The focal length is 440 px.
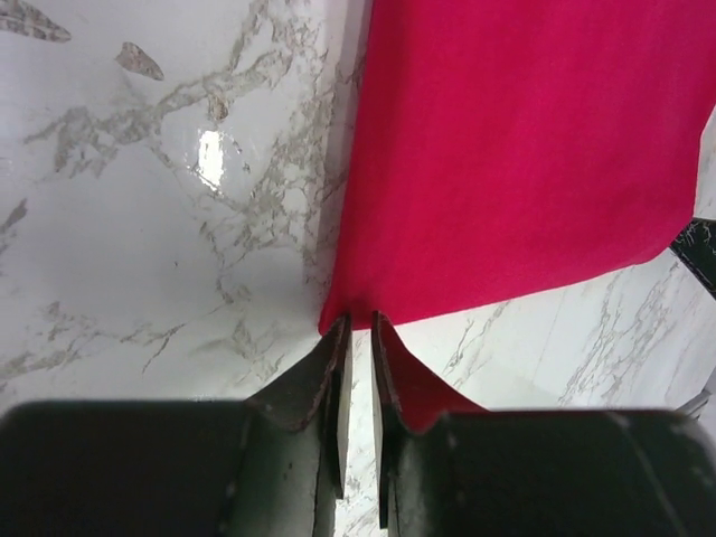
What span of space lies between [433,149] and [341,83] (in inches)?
1.53

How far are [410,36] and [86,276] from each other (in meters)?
0.106

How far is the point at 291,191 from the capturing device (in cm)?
12.5

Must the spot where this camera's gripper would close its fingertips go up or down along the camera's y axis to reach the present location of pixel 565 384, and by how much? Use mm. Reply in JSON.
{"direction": "down", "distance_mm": 62}

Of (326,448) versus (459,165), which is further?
(459,165)

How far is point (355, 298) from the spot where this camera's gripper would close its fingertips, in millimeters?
9

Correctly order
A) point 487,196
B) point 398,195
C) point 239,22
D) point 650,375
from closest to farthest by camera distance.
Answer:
point 239,22, point 398,195, point 487,196, point 650,375

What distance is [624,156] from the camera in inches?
8.24

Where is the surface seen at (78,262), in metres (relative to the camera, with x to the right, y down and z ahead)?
(-0.066, -0.002, 0.101)

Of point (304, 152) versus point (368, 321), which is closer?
point (304, 152)

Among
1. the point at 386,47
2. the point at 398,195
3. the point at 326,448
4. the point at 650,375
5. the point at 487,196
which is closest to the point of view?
the point at 326,448

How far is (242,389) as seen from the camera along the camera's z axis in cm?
14.3

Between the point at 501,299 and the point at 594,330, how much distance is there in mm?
140

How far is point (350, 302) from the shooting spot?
5.89 inches

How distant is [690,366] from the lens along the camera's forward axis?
20.58 inches

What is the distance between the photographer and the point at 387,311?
0.160 metres

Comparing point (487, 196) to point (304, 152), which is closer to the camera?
point (304, 152)

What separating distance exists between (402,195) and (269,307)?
0.183ft

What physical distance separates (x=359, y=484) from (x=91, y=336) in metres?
0.145

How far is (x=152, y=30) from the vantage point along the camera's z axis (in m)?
0.091

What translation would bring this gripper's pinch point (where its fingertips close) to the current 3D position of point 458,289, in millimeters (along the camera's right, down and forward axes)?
(40, -11, 28)

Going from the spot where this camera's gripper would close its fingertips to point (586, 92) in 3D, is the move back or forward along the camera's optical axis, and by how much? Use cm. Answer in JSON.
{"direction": "forward", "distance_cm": 2.8}

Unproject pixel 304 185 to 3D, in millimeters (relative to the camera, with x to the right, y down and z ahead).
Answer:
(-17, -25, 127)

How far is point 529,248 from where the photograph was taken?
192 millimetres

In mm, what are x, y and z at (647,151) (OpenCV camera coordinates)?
(142, -60, 218)

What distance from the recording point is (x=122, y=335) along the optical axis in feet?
0.372

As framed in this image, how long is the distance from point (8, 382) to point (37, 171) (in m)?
0.051
